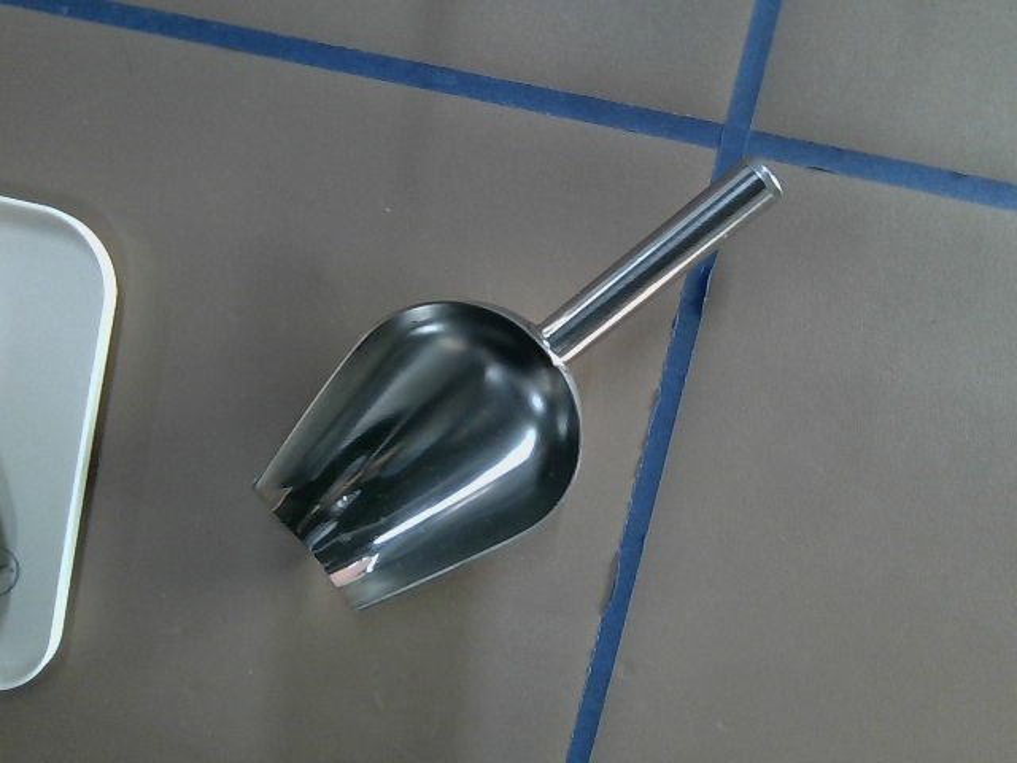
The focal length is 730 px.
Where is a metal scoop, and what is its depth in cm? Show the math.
Pixel: (433, 452)
Endpoints: (311, 549), (761, 165)
Apparent size = sqrt((761 - 311)^2 + (549 - 165)^2) = 592 px
Real size ≈ 23.8 cm
Depth = focal length * real size / apparent size = 730 * 23.8 / 592 = 29.3 cm
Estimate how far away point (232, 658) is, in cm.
34.0
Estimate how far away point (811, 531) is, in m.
0.312
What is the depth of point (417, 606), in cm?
33.0
